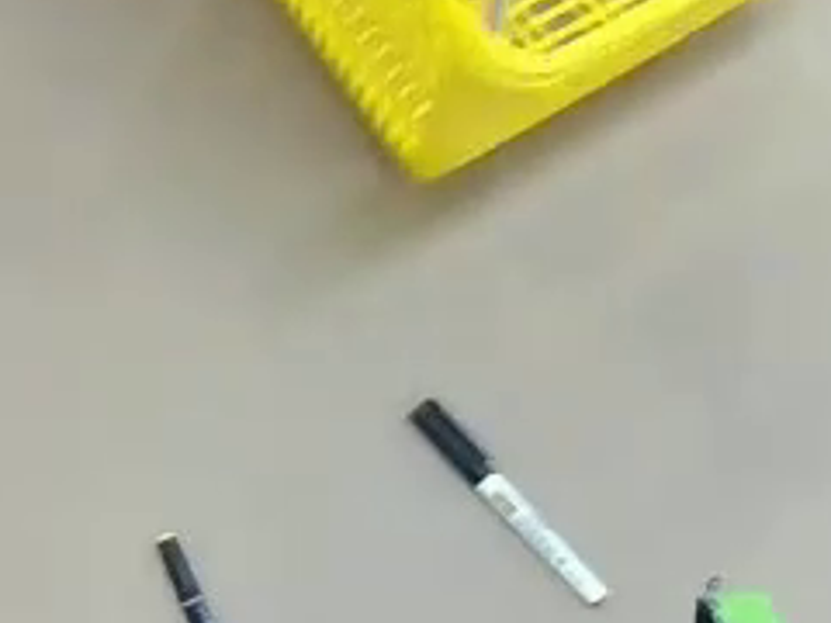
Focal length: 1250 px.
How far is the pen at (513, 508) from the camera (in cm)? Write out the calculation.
Actual size ≈ 13.7 cm
Edge pixels: (418, 404), (598, 601)
Size in pixels = √((598 − 418)² + (601 − 404)²) = 267 px
Depth = focal length × actual size ÷ size in pixels = 1250 × 13.7 ÷ 267 = 64.1 cm
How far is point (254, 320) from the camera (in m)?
0.638
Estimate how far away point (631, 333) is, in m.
0.663
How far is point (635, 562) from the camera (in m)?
0.618
